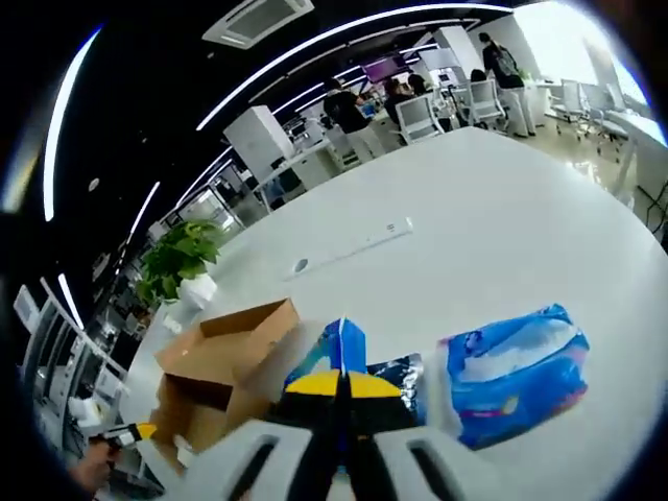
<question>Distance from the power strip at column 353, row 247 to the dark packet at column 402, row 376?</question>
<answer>28.9 cm</answer>
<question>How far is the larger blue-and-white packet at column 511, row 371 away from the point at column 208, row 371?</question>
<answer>35.8 cm</answer>
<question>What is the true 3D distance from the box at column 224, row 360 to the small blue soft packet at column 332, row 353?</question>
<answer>24.7 cm</answer>
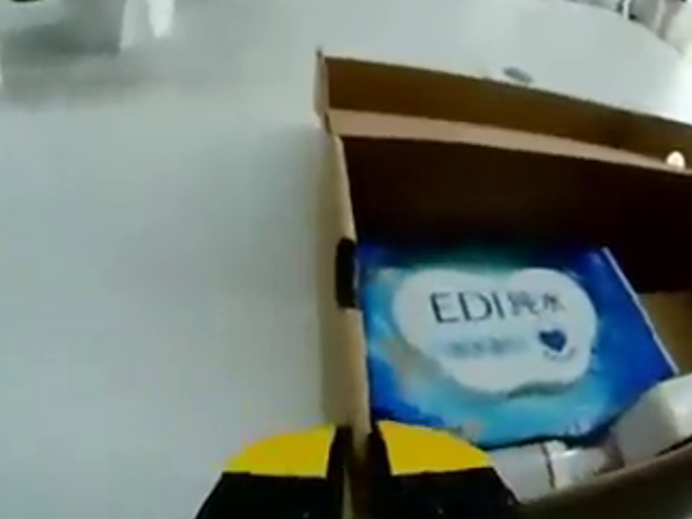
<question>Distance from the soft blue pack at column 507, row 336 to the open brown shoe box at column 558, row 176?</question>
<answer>8.9 cm</answer>
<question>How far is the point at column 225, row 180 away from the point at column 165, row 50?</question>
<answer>24.6 cm</answer>
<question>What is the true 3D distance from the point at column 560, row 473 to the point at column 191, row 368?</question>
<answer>17.5 cm</answer>
